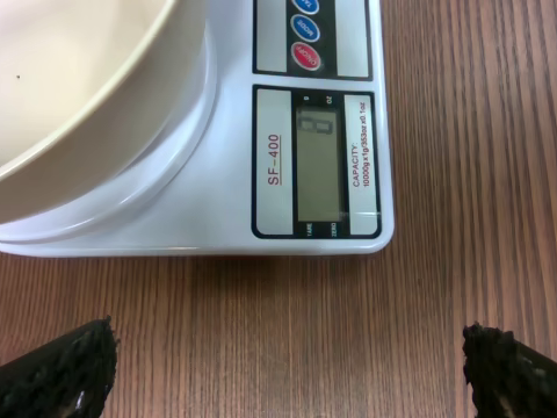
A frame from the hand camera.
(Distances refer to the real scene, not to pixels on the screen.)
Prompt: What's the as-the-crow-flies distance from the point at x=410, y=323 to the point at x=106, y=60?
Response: 0.170 m.

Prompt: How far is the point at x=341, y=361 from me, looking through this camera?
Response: 0.167 m.

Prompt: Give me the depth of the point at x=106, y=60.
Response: 0.150 m.

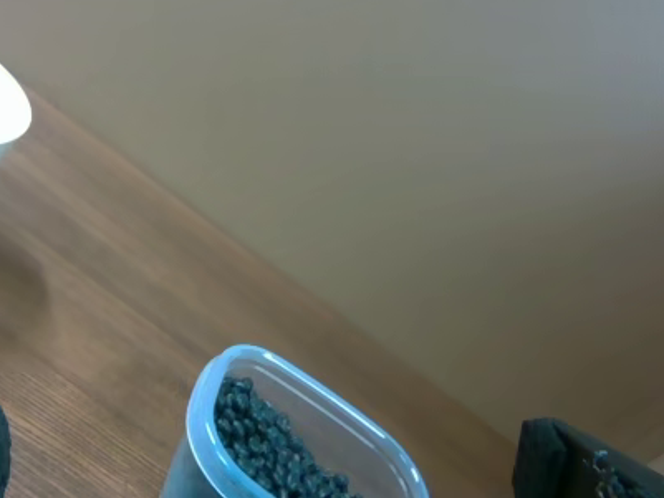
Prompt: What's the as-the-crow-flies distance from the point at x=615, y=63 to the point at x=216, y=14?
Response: 0.403 m.

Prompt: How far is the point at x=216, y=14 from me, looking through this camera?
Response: 0.545 m.

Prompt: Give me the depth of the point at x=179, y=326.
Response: 0.423 m.

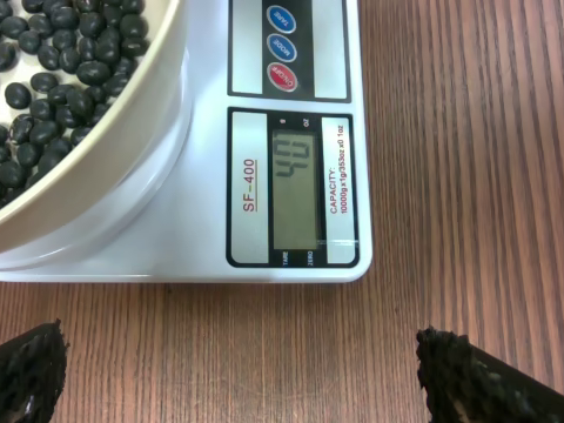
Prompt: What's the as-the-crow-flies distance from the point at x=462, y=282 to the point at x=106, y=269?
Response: 0.157 m.

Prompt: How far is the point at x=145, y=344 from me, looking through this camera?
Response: 0.163 m.

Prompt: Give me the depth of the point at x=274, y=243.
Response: 0.156 m.

